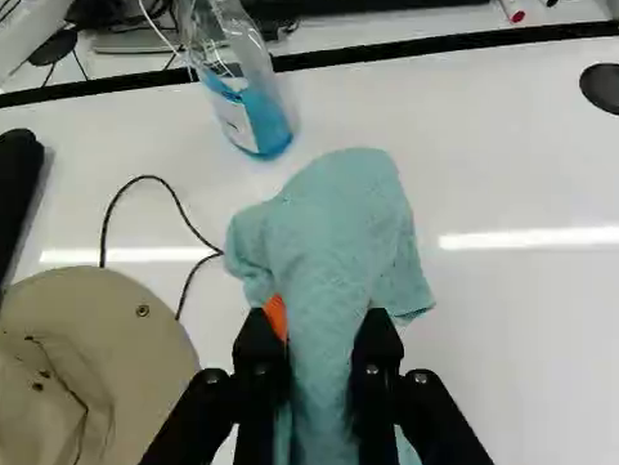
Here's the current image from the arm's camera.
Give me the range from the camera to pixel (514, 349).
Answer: Roughly 26.8 cm
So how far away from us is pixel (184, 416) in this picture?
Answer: Roughly 10.6 cm
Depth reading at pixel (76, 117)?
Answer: Roughly 46.0 cm
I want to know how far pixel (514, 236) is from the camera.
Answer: Roughly 31.4 cm
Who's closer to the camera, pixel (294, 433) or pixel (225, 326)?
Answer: Pixel (294, 433)
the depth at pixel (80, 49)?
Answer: Roughly 51.5 cm
